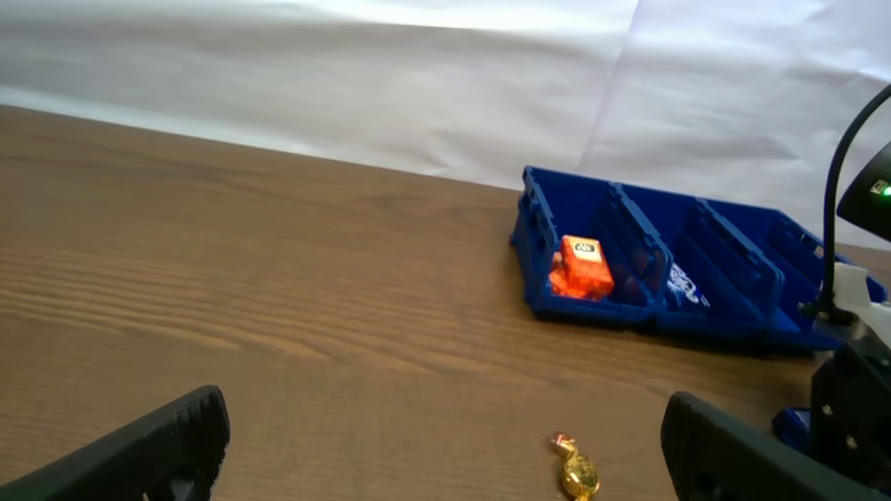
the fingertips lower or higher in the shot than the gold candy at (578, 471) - Higher.
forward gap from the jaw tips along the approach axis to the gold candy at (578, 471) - 11.2 centimeters.
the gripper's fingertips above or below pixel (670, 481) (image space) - Above.
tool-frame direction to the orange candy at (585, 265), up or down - Down.
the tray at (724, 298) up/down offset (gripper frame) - Down 15.3 centimeters.
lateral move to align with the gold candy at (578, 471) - Right 7.6 centimeters.
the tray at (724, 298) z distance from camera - 41.9 centimeters.
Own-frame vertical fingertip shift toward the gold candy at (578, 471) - Down.
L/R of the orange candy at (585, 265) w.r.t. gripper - Right.
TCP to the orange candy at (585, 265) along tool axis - 28.5 centimeters.
